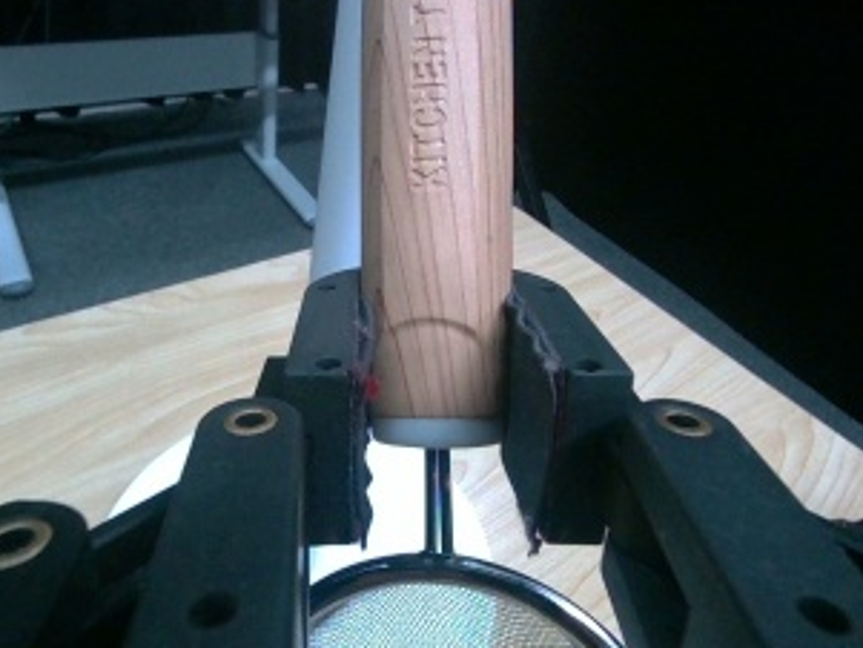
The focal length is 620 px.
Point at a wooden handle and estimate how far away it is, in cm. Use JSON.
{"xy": [437, 1], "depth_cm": 9.6}
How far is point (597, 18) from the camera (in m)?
1.53
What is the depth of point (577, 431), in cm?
7.7
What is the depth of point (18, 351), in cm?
41.8
